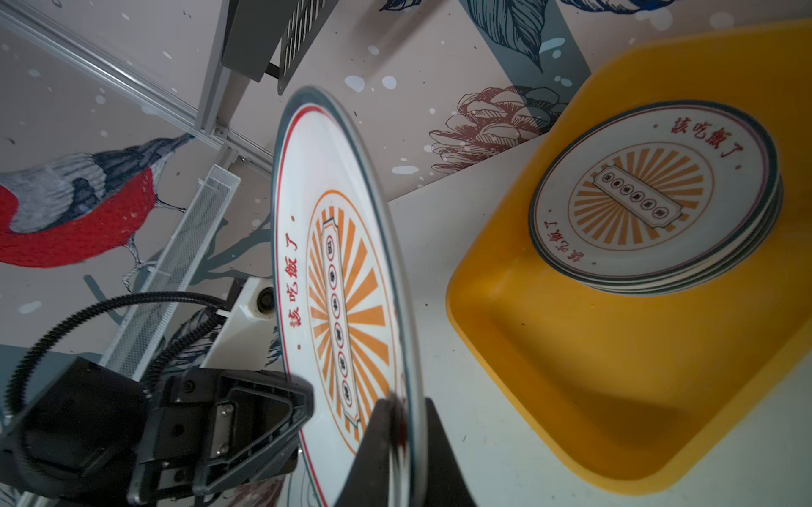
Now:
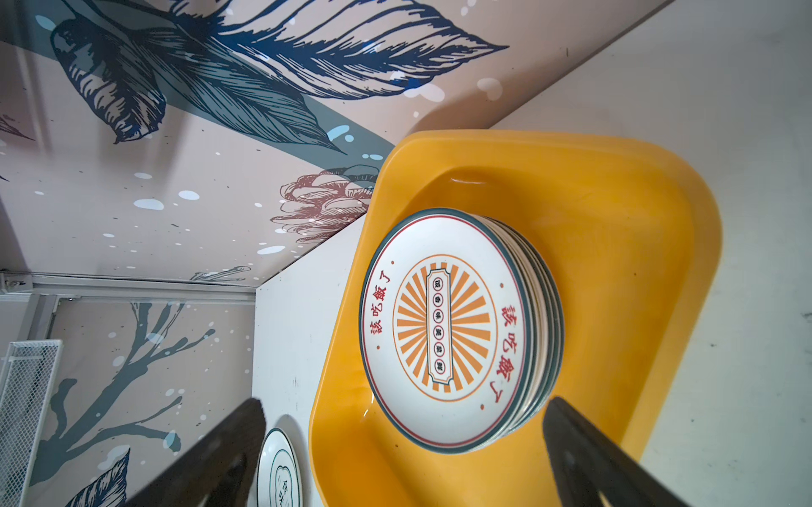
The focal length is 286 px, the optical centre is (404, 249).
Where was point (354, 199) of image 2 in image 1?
[515, 128]
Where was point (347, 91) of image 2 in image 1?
[588, 1]
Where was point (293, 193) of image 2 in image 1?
[469, 106]
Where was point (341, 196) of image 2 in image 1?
[506, 122]
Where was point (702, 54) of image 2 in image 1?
out of view
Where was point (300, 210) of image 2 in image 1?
[460, 128]
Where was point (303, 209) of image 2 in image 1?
[463, 128]
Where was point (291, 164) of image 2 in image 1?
[489, 72]
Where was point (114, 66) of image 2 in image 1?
out of view
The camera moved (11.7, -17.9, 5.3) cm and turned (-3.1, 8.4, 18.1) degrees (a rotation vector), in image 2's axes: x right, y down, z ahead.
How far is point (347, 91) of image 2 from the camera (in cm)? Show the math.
Same point in image 1: (588, 1)
Lens distortion: small, but non-square pixels can throw off triangulation
Depth by eye ≈ 26.3 cm
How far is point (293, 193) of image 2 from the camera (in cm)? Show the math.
Same point in image 1: (469, 106)
Lens distortion: small, but non-square pixels can throw off triangulation
Depth by eye ≈ 40.1 cm
